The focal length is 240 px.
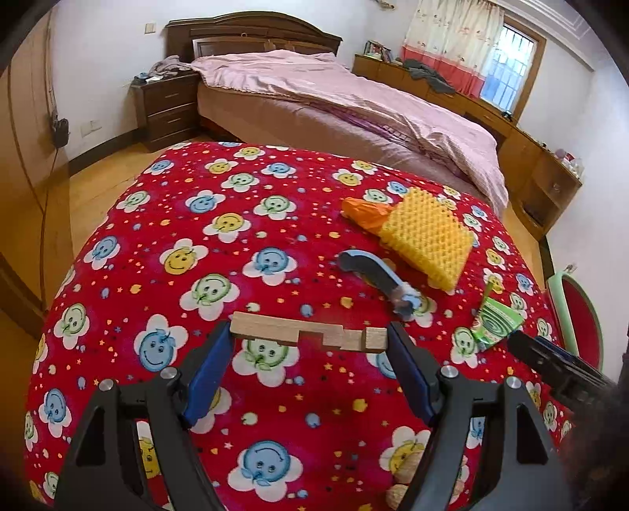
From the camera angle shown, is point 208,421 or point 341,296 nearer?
point 208,421

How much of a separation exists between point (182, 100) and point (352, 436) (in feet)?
6.012

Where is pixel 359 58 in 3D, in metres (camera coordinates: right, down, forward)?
(0.676, -2.851, 2.486)

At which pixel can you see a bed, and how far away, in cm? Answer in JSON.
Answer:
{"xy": [354, 105], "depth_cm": 81.0}

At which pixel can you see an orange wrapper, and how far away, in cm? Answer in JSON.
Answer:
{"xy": [363, 212], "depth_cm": 22.6}

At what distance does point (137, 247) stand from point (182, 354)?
0.107m

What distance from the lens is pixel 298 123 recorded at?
92.2 cm

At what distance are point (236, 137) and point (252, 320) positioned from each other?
1.411 metres

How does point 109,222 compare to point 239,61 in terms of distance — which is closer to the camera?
point 109,222

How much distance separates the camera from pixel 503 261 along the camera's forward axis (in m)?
0.253

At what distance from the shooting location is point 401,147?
2.471 ft

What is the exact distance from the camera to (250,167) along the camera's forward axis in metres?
0.275

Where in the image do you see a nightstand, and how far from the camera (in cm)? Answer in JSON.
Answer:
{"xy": [165, 105], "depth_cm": 113.2}

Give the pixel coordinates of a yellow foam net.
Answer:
(426, 235)

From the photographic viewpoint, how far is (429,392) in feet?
0.215

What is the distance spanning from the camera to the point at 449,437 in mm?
44

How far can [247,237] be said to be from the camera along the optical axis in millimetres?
201

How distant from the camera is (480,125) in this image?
2.010 m

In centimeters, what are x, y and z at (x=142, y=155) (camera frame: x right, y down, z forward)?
(-116.4, -71.9, 125.6)

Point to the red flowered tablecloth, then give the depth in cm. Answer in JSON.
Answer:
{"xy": [220, 275], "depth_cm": 17.1}

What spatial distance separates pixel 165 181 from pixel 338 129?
78.1cm

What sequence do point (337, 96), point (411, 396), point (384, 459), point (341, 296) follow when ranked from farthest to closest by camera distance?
point (337, 96)
point (341, 296)
point (384, 459)
point (411, 396)

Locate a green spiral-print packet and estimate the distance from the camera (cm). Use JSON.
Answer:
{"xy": [495, 322], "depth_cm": 17.5}
